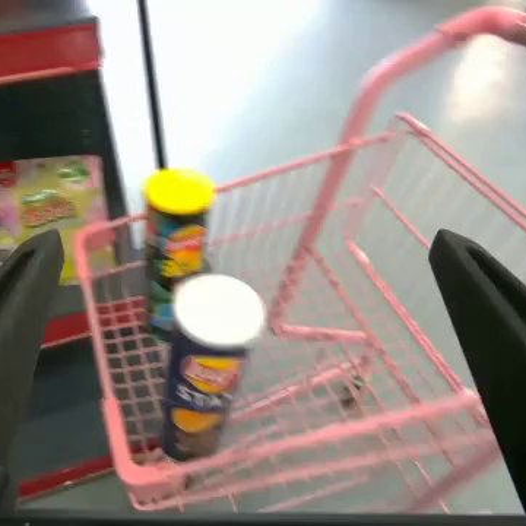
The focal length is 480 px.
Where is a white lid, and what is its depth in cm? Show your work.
Pixel: (216, 304)
Endpoints: (174, 311), (263, 311)
Apparent size = 263 - 174 = 89 px
Physical size: about 6.3 cm
Distance = focal length * physical size / apparent size = 480 * 6.3 / 89 = 34.0 cm
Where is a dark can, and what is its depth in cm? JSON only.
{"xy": [177, 189], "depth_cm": 46.1}
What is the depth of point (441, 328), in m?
1.37
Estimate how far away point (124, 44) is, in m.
2.31
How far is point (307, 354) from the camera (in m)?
1.21
